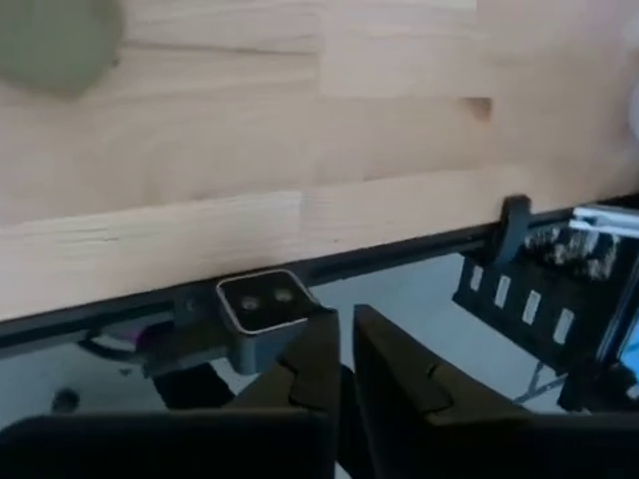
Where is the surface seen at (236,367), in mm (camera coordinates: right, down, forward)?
(-40, 62, 205)

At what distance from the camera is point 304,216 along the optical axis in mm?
249

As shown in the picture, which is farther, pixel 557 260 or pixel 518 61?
pixel 557 260

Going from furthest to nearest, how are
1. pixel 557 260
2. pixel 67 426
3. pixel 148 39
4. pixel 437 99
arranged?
pixel 557 260 > pixel 437 99 > pixel 148 39 > pixel 67 426

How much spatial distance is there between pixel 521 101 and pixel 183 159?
234 millimetres

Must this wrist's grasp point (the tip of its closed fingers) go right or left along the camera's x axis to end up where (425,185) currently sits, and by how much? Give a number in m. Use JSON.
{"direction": "right", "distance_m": 0.064}

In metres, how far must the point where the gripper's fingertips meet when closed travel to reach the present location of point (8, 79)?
0.122

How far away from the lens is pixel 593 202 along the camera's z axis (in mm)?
407

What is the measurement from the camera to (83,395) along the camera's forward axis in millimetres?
1123

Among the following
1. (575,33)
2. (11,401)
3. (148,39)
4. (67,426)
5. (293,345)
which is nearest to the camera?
(67,426)

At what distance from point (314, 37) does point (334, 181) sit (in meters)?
0.077

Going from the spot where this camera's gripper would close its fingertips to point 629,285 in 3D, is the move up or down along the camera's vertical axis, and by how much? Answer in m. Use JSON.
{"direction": "down", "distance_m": 0.031}

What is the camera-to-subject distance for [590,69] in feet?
1.066

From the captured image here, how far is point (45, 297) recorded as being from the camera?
19.8 centimetres

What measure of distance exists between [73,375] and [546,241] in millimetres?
1125

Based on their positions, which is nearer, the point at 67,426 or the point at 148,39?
the point at 67,426

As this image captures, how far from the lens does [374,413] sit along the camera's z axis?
3.32 inches

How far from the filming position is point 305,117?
224 mm

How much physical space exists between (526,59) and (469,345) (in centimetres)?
204.9

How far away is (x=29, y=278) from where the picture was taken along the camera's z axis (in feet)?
0.626

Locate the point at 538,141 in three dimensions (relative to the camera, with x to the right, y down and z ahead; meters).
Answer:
(0.164, -0.073, 0.329)

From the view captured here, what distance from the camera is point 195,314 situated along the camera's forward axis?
0.223m

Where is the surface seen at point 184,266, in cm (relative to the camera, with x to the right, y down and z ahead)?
(-7.1, 1.4, 22.5)

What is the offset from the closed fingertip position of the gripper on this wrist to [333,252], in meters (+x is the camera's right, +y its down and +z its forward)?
(0.003, -0.012, 0.162)

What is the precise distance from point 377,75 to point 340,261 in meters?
0.113

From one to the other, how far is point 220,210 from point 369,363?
0.506 feet

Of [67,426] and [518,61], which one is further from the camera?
[518,61]
